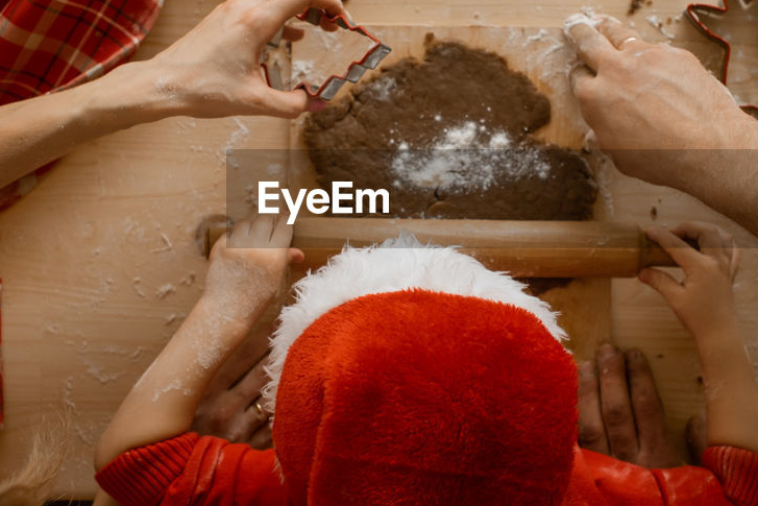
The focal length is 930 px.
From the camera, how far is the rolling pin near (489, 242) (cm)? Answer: 66.5
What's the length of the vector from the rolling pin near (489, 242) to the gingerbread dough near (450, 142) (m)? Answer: 0.092
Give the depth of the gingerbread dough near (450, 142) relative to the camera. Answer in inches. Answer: 28.0
